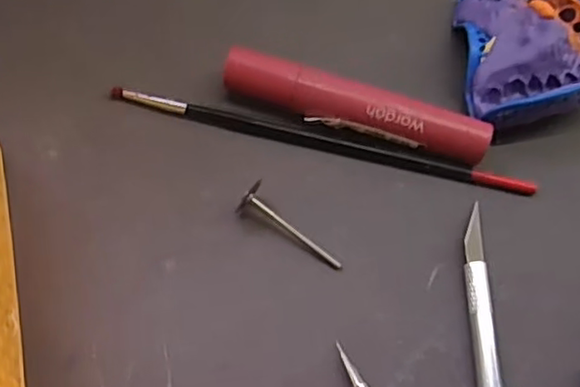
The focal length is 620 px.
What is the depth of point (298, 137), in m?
0.247
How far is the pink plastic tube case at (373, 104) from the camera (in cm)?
24.8
